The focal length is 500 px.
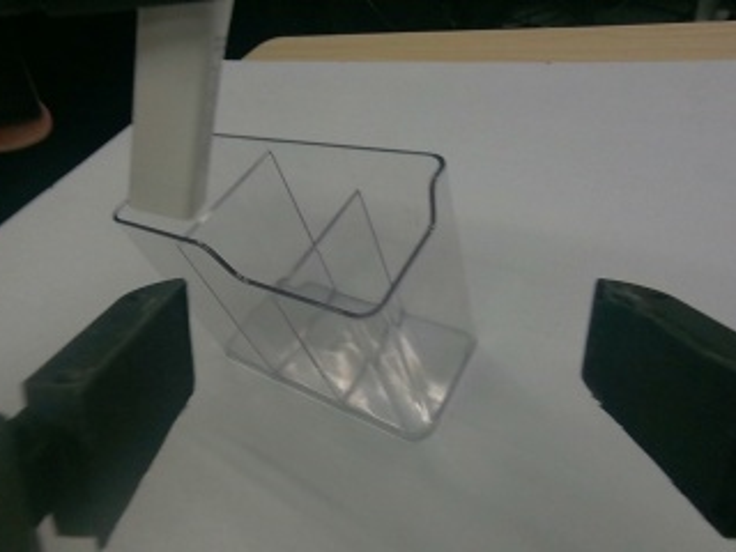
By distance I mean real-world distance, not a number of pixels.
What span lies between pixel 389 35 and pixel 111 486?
57.8 cm

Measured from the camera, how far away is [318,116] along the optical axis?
0.429 metres

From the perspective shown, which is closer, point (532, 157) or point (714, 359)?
point (714, 359)

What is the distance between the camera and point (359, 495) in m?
0.199

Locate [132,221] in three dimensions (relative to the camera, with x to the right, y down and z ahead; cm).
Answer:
(-9.9, -2.3, 20.3)

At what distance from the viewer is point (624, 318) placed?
0.085m

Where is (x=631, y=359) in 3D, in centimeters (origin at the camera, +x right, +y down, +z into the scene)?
(4.3, 1.4, 8.5)

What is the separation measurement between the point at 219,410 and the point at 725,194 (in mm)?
270

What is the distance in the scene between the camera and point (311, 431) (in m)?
0.224

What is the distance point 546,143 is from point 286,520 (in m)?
0.258

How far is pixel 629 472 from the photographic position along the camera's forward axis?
0.181 metres

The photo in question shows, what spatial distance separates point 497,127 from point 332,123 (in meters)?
0.140

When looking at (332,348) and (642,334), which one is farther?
(332,348)

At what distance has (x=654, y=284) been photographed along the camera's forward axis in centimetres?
22.9

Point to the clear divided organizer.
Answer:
(339, 311)

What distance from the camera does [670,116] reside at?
30.1 cm

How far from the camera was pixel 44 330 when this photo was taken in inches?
12.89

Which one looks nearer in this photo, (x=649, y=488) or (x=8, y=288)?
(x=649, y=488)
